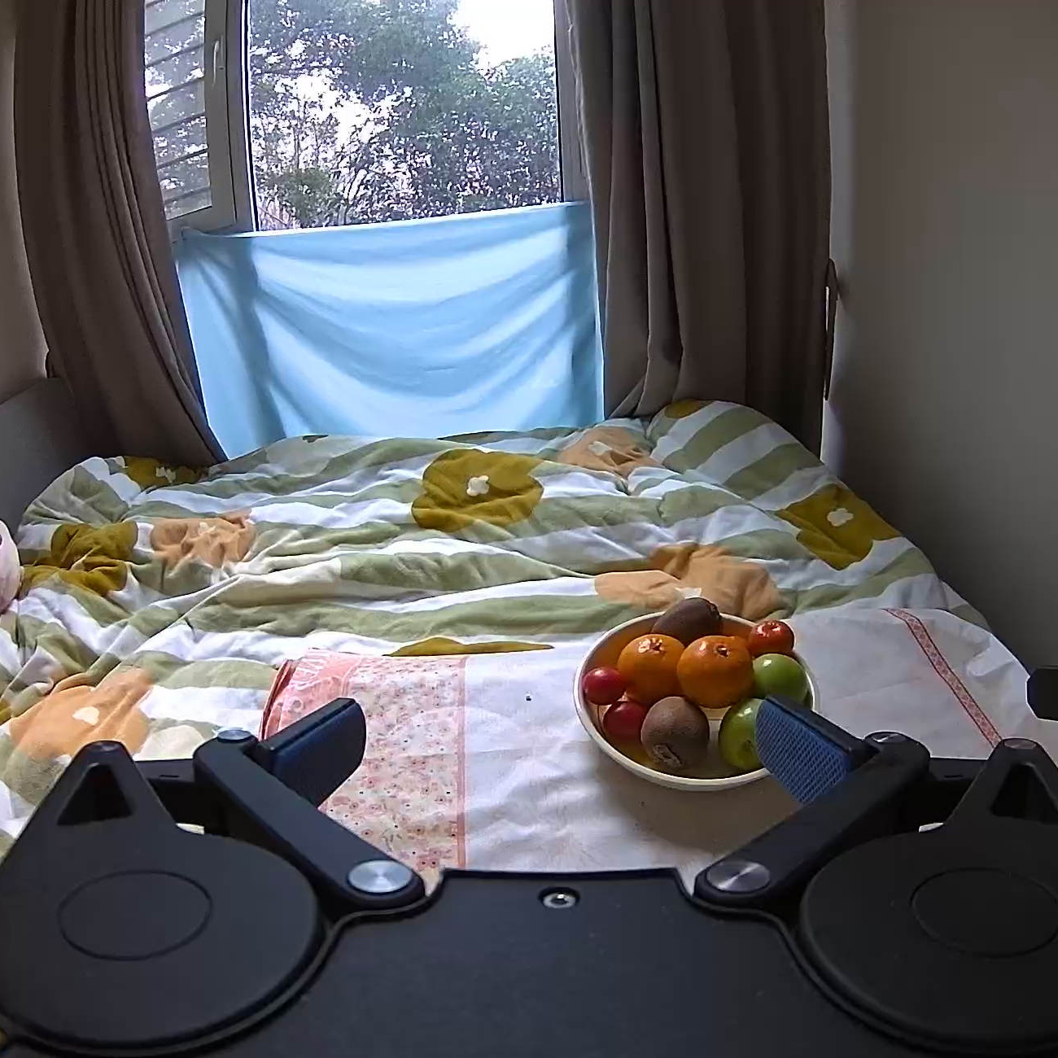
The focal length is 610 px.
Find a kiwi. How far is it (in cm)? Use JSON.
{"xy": [675, 729], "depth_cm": 42.5}
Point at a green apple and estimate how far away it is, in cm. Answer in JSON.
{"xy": [779, 674], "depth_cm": 45.7}
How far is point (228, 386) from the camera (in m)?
1.541
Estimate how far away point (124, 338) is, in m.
1.231
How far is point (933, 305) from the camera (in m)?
1.023
